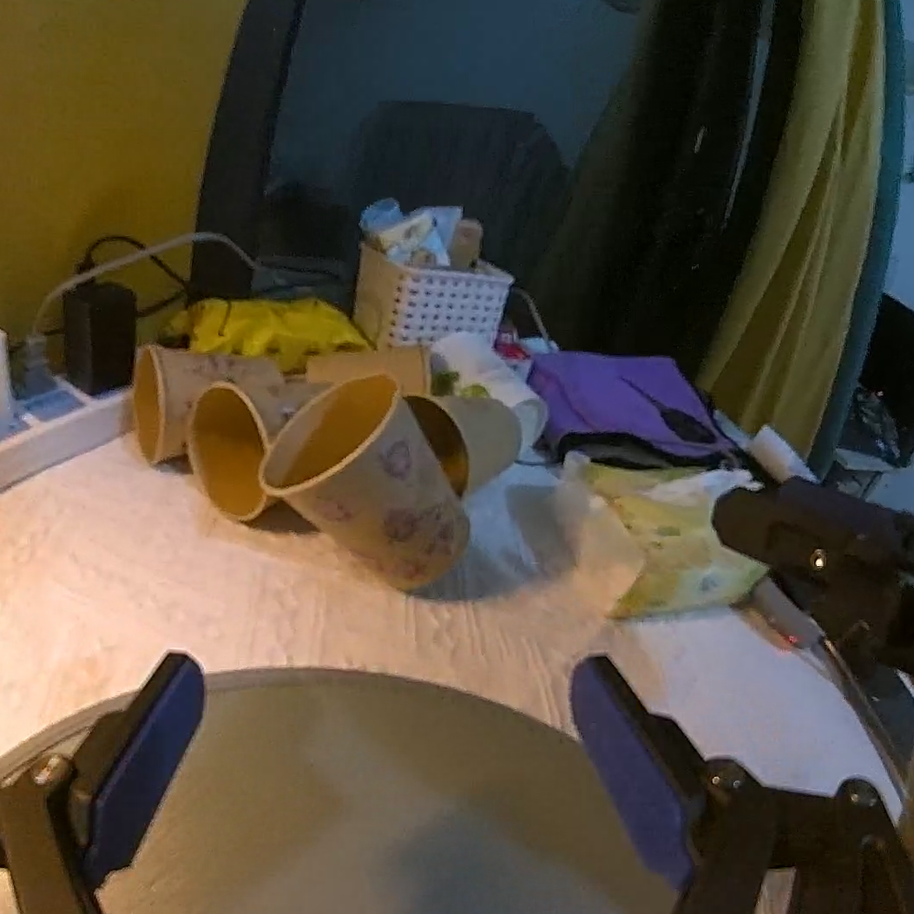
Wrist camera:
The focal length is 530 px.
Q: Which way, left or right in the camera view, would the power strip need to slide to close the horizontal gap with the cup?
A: Right
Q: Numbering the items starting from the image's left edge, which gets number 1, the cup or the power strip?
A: The power strip
